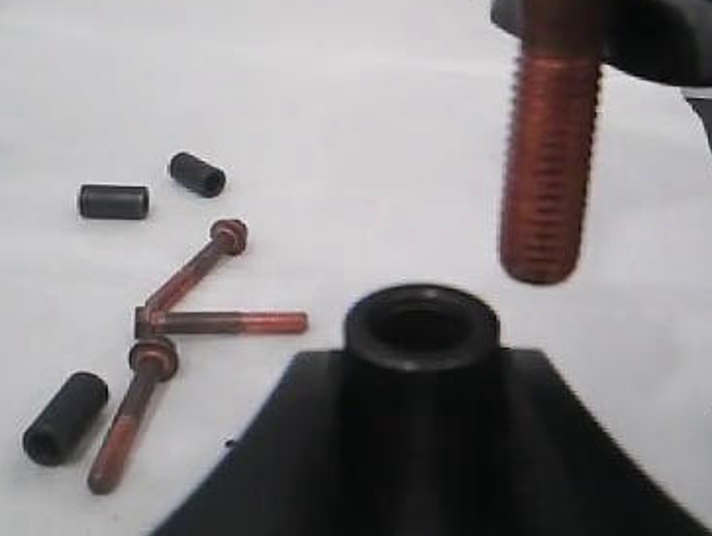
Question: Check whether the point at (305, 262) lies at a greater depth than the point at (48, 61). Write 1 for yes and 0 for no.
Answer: 0

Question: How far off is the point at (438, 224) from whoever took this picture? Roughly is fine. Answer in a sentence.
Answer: Looking through the camera, the point at (438, 224) is about 21 inches away.

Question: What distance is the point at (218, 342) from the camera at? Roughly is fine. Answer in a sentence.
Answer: The point at (218, 342) sits 17 inches from the camera.

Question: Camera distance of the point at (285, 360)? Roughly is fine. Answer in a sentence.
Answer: The point at (285, 360) has a depth from the camera of 17 inches.

